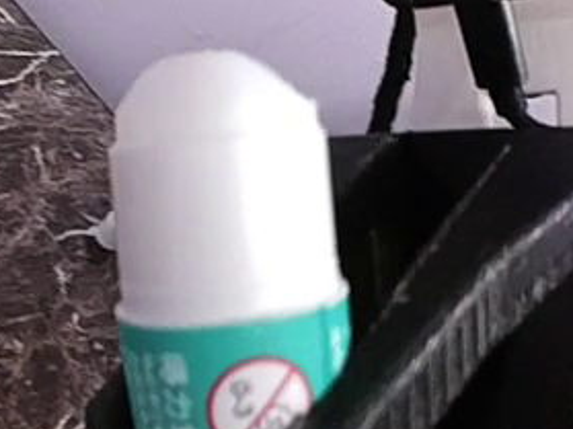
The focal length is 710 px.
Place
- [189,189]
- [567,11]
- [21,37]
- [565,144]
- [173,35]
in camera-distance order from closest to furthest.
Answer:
[189,189], [565,144], [567,11], [21,37], [173,35]

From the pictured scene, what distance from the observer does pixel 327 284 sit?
0.216 ft

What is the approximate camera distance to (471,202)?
0.299ft

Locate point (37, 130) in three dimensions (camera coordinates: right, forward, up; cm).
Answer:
(-22.1, 60.1, 7.7)

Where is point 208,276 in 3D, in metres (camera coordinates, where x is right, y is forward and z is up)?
(-0.007, 0.061, -0.005)

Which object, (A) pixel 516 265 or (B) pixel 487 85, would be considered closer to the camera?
(A) pixel 516 265

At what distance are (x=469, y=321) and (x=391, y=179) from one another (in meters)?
0.055

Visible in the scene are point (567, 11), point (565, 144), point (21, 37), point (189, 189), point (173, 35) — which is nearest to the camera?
point (189, 189)

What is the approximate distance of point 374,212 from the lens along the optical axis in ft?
0.400

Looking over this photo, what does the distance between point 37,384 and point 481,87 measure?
37.4 cm

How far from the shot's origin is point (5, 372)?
410mm

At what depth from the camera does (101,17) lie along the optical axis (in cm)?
77.5

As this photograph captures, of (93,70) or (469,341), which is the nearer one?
(469,341)

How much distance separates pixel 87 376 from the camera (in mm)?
458

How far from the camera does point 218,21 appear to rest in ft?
2.411

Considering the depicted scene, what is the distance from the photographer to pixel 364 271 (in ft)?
0.395

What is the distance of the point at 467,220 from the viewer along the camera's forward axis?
0.088 m

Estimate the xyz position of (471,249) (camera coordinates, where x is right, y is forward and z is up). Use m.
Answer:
(0.022, 0.081, -0.004)

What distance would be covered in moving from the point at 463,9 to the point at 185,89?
8.2 centimetres

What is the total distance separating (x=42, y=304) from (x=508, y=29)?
41.5 cm

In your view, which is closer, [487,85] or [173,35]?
[487,85]
